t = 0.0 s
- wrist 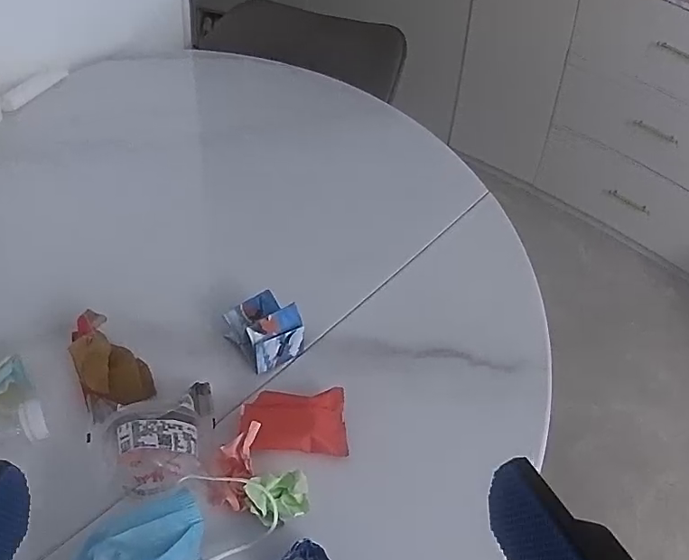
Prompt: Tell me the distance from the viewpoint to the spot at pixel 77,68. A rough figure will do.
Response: The distance from the camera to the spot at pixel 77,68 comes out to 95 cm.

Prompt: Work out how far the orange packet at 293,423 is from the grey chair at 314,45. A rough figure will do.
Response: Going straight from the orange packet at 293,423 to the grey chair at 314,45 covers 79 cm.

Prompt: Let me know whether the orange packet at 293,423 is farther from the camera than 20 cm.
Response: yes

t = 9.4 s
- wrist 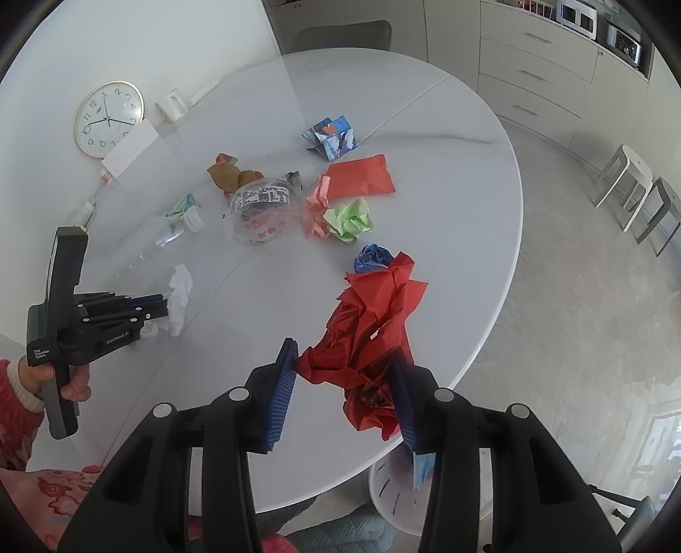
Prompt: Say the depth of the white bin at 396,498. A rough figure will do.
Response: The distance between the lens and the white bin at 396,498 is 36 cm.

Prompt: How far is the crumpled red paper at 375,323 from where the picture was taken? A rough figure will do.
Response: In camera coordinates, the crumpled red paper at 375,323 has a depth of 10 cm.

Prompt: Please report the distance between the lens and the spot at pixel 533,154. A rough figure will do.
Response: The depth of the spot at pixel 533,154 is 121 cm.

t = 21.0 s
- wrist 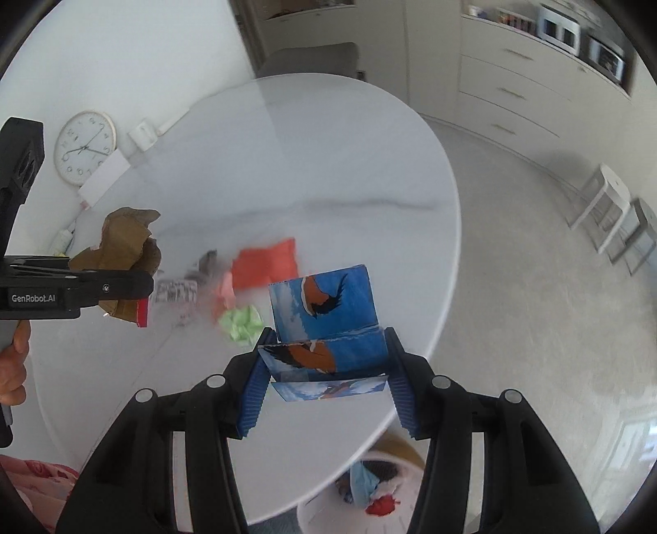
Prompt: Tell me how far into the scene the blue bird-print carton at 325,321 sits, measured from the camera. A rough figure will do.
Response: The estimated depth of the blue bird-print carton at 325,321 from the camera is 11 cm.

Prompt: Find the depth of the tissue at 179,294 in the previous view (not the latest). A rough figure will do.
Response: The estimated depth of the tissue at 179,294 in the previous view (not the latest) from the camera is 26 cm.

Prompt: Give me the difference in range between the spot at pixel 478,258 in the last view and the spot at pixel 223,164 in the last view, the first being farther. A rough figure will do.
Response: Relative to the camera, the spot at pixel 478,258 in the last view is deeper than the spot at pixel 223,164 in the last view by 59 cm.

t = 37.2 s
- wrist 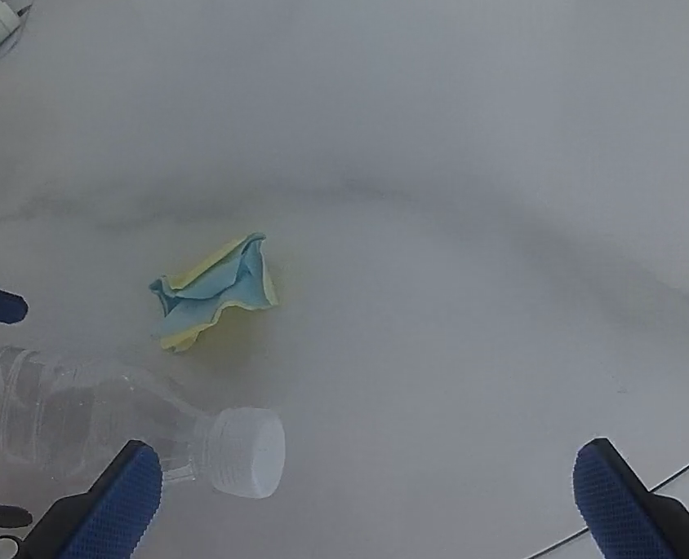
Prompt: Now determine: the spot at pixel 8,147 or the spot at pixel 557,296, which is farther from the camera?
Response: Out of the spot at pixel 8,147 and the spot at pixel 557,296, the one further from the camera is the spot at pixel 8,147.

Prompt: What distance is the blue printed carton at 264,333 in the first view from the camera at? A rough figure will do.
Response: The blue printed carton at 264,333 in the first view appears at a camera distance of 44 cm.

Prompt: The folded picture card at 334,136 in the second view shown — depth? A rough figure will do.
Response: The depth of the folded picture card at 334,136 in the second view shown is 30 cm.

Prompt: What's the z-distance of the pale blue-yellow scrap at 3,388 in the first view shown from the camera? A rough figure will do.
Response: The distance between the lens and the pale blue-yellow scrap at 3,388 in the first view shown is 39 cm.

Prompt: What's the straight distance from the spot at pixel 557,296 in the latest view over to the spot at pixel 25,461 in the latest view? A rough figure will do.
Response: The actual distance between the spot at pixel 557,296 in the latest view and the spot at pixel 25,461 in the latest view is close to 27 cm.

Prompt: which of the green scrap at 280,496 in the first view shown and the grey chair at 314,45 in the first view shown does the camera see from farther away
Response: Of the pair the green scrap at 280,496 in the first view shown and the grey chair at 314,45 in the first view shown, the one farther out is the grey chair.

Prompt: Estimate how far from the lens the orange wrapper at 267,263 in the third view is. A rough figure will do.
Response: The distance from the camera to the orange wrapper at 267,263 in the third view comes out to 27 cm.

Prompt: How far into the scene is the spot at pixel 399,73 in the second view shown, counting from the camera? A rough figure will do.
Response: The spot at pixel 399,73 in the second view shown appears at a camera distance of 43 cm.

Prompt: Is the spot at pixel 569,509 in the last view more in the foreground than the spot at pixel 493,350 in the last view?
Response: yes

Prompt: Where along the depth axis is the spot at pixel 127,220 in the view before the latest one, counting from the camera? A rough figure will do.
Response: The spot at pixel 127,220 in the view before the latest one has a depth from the camera of 15 cm.

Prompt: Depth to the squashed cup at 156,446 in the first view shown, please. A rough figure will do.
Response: The camera is separated from the squashed cup at 156,446 in the first view shown by 33 cm.

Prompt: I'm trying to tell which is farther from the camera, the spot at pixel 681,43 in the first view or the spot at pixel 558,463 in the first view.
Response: Looking at the spot at pixel 681,43 in the first view and the spot at pixel 558,463 in the first view, the one further back is the spot at pixel 681,43 in the first view.

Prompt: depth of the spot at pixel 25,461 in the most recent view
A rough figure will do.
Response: The spot at pixel 25,461 in the most recent view sits 21 cm from the camera.

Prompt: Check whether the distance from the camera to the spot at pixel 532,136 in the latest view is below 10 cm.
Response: no

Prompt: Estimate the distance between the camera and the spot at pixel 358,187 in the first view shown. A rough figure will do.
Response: The camera sees the spot at pixel 358,187 in the first view shown at a depth of 68 cm.

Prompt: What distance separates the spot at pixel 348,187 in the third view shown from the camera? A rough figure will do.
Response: The estimated depth of the spot at pixel 348,187 in the third view shown from the camera is 34 cm.

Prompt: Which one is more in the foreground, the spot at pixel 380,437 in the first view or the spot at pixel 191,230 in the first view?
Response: Of the spot at pixel 380,437 in the first view and the spot at pixel 191,230 in the first view, the lower depth value goes to the spot at pixel 380,437 in the first view.

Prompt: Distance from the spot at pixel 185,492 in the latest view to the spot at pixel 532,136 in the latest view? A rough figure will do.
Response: The Euclidean distance from the spot at pixel 532,136 in the latest view to the spot at pixel 185,492 in the latest view measures 23 cm.

